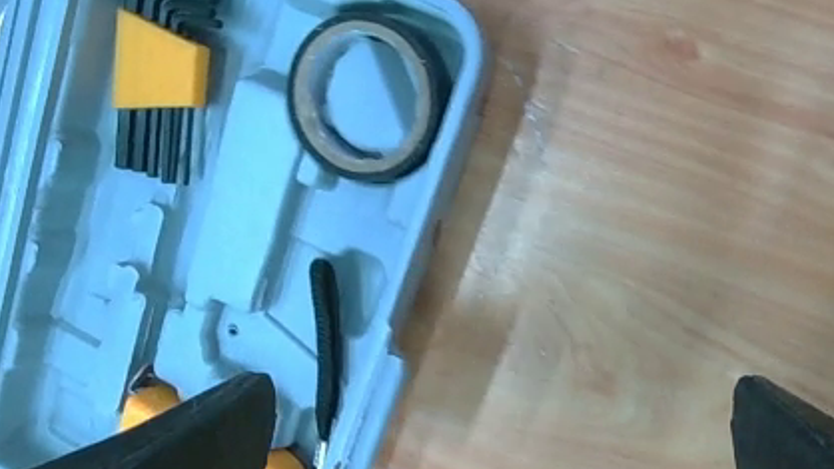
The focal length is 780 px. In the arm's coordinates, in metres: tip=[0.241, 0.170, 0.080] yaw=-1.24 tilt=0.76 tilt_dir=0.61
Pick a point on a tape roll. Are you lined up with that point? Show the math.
Tape roll: pixel (324, 48)
Spot straight below the gripper: (571, 332)
Error right in the picture ≈ -0.061 m
Error up in the picture ≈ 0.075 m
Picture right, in the arm's axes = (cos(yaw), sin(yaw)) = (cos(-1.24), sin(-1.24)) = (0.325, -0.946)
Picture up, in the arm's axes = (-sin(yaw), cos(yaw)) = (0.946, 0.325)
Move = error right * picture right + error up * picture up = -0.061 * (0.325, -0.946) + 0.075 * (0.946, 0.325) = (0.051, 0.082) m
Goal = tip + move = (0.241, 0.170) + (0.051, 0.082) = (0.292, 0.252) m
Distance to move = sqrt(0.051^2 + 0.082^2) = 0.097 m
Lined up (within 0.02 m)? 0.097 >= 0.02, so no
